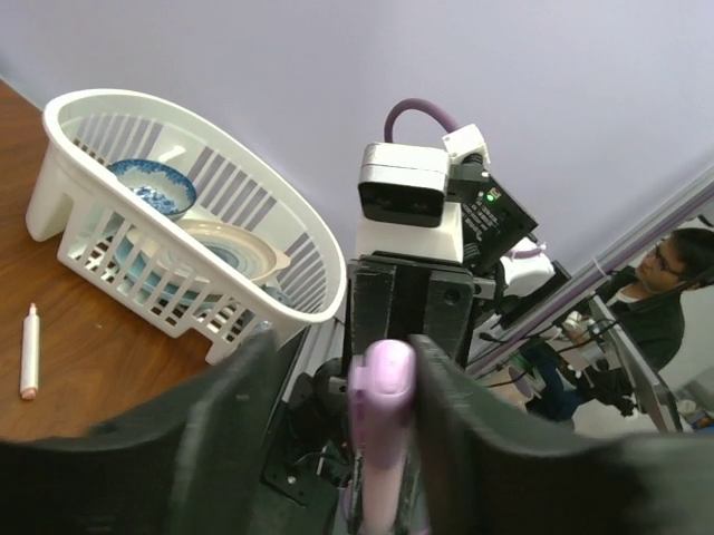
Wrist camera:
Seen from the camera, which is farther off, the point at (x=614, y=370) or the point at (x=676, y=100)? the point at (x=614, y=370)
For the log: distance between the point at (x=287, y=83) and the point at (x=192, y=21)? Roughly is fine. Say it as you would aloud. seventeen centimetres
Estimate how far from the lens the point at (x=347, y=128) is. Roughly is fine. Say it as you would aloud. seventy centimetres
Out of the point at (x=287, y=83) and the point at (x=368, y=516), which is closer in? the point at (x=368, y=516)
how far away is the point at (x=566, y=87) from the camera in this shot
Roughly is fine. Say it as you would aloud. sixty-two centimetres
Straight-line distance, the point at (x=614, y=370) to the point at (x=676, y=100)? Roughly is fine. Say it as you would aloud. forty-nine centimetres
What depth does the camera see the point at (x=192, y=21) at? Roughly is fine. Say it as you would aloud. sixty-six centimetres
